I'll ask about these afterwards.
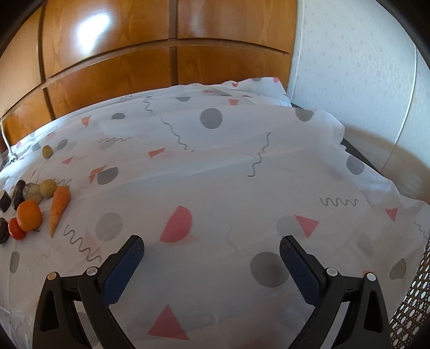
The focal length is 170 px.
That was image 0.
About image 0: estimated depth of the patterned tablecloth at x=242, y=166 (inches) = 7.3
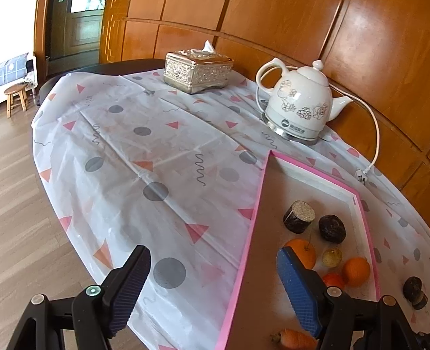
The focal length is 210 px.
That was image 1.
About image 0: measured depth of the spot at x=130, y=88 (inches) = 13.4
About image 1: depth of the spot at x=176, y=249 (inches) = 7.7
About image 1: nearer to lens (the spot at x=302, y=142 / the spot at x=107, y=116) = spot at x=107, y=116
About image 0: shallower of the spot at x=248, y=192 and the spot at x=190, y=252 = spot at x=190, y=252
